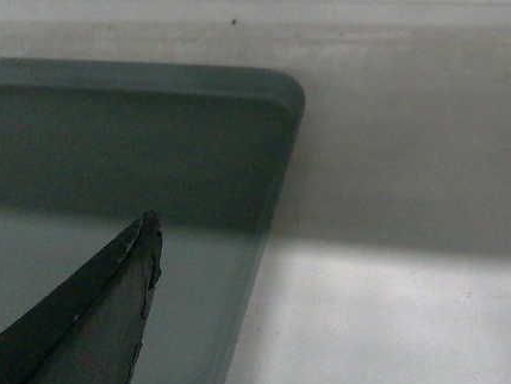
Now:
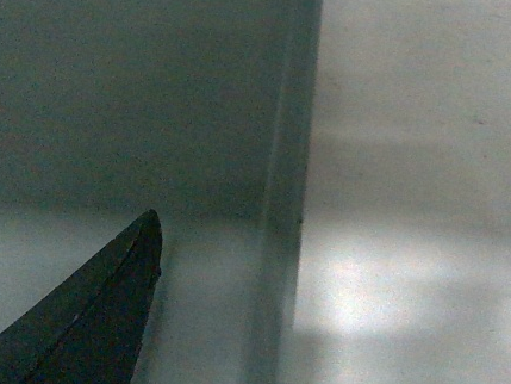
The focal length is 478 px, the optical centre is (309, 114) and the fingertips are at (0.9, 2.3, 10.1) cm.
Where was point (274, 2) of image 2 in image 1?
[275, 133]
